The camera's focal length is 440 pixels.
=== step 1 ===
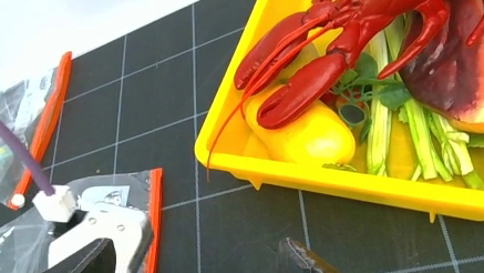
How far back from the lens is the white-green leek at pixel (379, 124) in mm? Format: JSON {"answer_mm": 361}
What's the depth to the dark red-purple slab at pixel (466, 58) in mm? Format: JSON {"answer_mm": 304}
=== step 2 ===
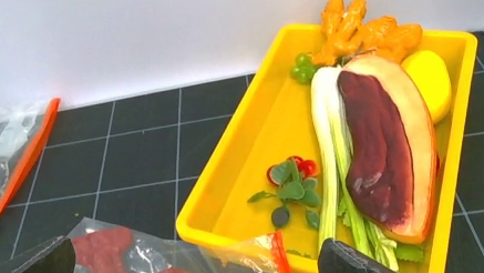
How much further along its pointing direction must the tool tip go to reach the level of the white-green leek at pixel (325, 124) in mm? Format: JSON {"answer_mm": 325}
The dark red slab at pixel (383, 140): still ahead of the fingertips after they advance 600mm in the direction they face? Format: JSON {"answer": false}
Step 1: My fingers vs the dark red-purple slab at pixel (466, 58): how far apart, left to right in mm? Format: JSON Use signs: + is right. {"right_mm": 189}
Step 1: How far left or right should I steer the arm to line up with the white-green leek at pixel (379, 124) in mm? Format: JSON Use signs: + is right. {"right_mm": 150}
